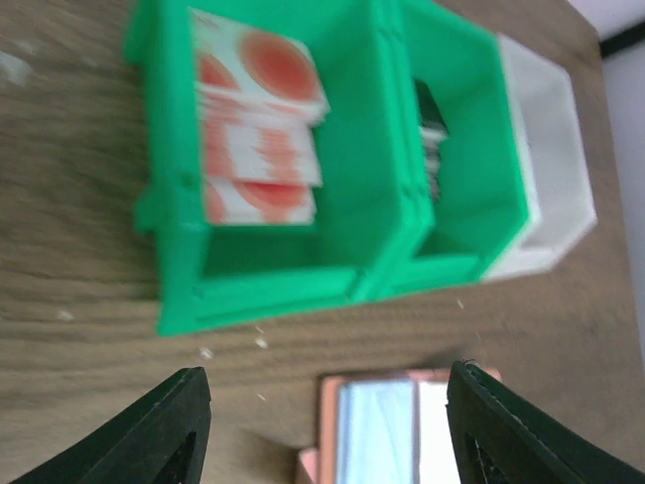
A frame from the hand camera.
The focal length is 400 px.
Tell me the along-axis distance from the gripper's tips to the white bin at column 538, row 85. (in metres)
0.32 metres

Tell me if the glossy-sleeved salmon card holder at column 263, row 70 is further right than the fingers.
nope

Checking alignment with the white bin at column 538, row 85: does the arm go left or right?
right

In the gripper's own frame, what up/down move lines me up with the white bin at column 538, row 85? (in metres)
0.05 metres up

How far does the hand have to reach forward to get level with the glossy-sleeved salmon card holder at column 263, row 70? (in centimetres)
17 centimetres

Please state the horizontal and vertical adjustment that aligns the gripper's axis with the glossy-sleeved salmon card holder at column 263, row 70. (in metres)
0.04 metres to the left, 0.07 metres up

